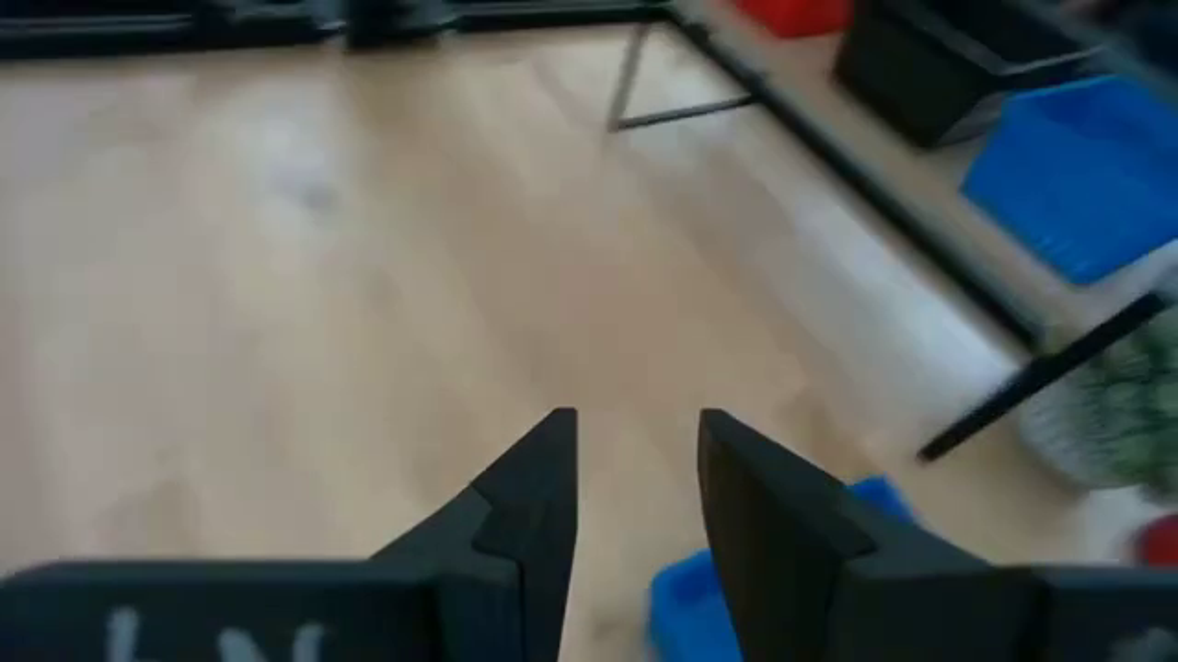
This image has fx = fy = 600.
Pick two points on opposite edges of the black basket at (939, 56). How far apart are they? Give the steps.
Physical size ≈ 17.6 cm
Edge pixels: (836, 73), (1086, 73)
Apparent size = 1086 − 836 = 250 px
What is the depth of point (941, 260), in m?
0.578
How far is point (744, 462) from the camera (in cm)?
8.3
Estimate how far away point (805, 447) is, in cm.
40.8
